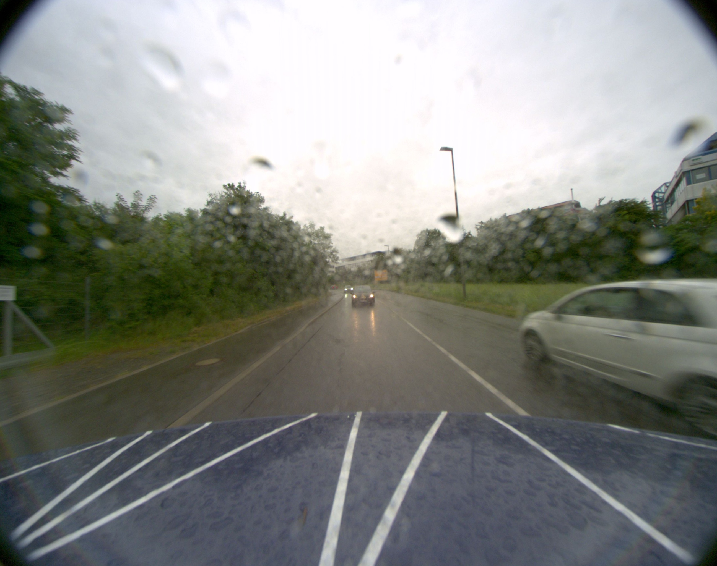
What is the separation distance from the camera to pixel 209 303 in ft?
32.2

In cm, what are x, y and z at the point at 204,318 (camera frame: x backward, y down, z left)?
(-896, 116, 554)

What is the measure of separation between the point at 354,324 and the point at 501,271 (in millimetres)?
30671

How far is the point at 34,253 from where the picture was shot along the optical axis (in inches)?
389

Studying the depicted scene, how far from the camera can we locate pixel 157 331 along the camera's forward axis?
26.0 ft

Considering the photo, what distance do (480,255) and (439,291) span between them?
961 inches

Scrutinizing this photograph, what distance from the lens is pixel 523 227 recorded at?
3155 centimetres

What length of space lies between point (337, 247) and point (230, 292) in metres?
31.5

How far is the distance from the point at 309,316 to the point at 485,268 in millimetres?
31177

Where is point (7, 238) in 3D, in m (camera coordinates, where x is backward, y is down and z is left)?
(-9.38, -1.78, 13.12)

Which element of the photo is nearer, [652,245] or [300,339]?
[300,339]

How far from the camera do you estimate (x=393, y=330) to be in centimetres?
906

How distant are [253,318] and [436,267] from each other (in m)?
49.6

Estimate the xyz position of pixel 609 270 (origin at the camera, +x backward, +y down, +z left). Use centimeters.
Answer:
(-2456, -148, -2436)

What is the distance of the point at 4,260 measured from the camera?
8.39 m

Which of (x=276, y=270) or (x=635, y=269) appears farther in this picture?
(x=635, y=269)

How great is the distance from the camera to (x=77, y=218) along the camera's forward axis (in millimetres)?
9372

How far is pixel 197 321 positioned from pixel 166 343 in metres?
1.43

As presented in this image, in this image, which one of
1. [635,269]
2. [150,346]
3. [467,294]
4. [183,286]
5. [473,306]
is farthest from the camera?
[635,269]

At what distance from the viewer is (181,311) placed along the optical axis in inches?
342

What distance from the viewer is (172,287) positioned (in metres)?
8.52

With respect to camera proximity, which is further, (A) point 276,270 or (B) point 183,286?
(A) point 276,270

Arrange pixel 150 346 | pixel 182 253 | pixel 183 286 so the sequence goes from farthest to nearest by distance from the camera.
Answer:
pixel 182 253 → pixel 183 286 → pixel 150 346
